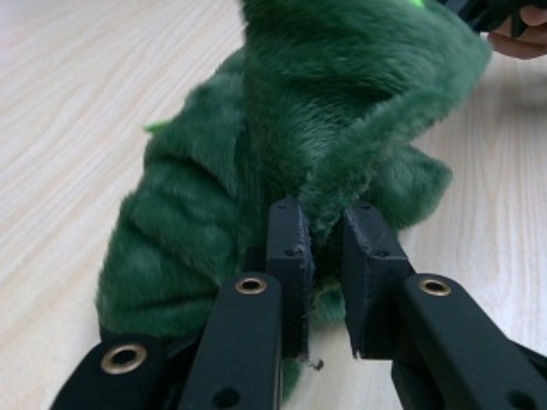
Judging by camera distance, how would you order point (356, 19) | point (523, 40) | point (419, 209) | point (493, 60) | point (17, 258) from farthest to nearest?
1. point (493, 60)
2. point (523, 40)
3. point (17, 258)
4. point (419, 209)
5. point (356, 19)

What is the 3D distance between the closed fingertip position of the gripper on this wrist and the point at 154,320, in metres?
0.059

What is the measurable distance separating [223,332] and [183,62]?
1.007 feet

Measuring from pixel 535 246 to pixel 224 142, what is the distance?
0.557 feet

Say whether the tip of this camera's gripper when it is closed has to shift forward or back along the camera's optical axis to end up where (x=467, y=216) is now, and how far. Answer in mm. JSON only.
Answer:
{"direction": "forward", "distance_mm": 85}

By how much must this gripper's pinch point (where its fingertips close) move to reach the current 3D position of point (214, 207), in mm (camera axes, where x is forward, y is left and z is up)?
(1, 32, 7)

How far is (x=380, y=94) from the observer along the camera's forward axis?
92 millimetres

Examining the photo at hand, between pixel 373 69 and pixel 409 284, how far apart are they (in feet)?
0.175

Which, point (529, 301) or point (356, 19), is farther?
point (529, 301)

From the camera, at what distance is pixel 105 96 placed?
11.37 inches

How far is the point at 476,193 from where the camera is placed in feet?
0.686

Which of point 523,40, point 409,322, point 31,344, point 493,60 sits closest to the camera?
point 409,322

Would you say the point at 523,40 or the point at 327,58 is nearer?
the point at 327,58

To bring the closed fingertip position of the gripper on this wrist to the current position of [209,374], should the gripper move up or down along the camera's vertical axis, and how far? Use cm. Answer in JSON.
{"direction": "down", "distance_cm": 1.6}

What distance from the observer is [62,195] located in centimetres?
21.8

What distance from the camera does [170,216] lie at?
116 millimetres

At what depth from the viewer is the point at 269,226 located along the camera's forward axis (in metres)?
0.088

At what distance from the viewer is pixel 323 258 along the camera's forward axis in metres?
0.101

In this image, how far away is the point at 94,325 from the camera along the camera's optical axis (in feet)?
0.537

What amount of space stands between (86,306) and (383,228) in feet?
0.473

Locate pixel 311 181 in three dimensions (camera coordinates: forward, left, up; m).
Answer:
(0.096, -0.010, 0.006)

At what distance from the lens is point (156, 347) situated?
0.196ft

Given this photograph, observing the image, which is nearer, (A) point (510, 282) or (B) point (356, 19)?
(B) point (356, 19)

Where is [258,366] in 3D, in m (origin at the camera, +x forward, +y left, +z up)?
(0.053, 0.002, -0.023)

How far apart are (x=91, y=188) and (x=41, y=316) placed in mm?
80

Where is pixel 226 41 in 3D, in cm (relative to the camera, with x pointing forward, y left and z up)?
(34.7, 4.4, 15.2)

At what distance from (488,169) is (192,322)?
199 millimetres
